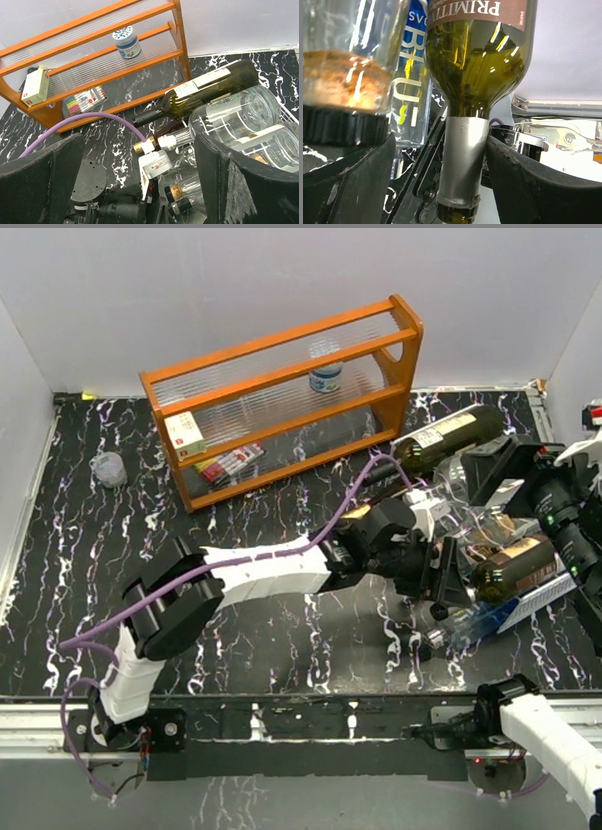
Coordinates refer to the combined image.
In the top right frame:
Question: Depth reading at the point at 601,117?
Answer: Roughly 0.529 m from the viewpoint.

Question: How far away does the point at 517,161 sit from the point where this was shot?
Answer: Maybe 0.092 m.

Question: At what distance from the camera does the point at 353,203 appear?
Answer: About 0.076 m from the camera.

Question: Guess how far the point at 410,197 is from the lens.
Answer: The point at 410,197 sits about 0.293 m away.

